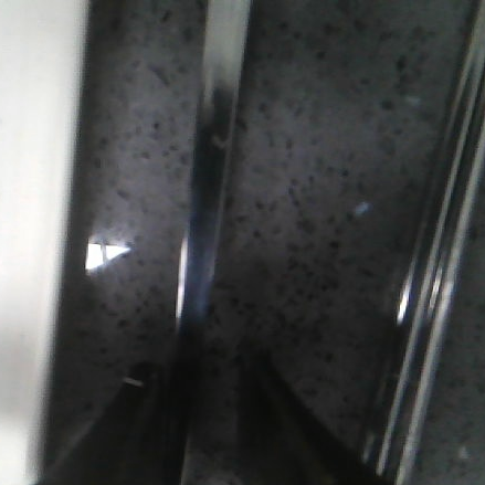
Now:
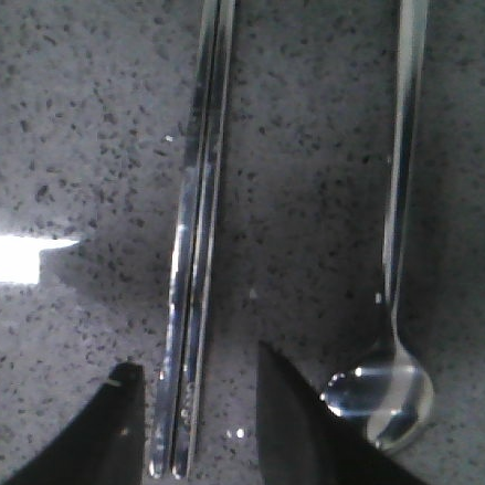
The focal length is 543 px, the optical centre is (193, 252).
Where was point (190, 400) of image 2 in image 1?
out of view
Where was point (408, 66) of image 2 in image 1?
out of view
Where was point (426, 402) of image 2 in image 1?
out of view
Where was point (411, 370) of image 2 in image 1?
out of view
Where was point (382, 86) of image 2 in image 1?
out of view
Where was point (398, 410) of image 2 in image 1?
out of view
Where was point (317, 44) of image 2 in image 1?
out of view
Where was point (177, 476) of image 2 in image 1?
out of view
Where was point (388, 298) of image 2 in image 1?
out of view
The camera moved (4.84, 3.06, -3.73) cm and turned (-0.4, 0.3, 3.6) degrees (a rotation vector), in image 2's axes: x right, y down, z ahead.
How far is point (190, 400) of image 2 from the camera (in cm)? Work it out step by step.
In image 1: out of view, so can't triangulate
Depth ≈ 17.5 cm
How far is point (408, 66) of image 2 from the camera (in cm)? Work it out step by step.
In image 1: out of view, so can't triangulate
Depth ≈ 15.7 cm
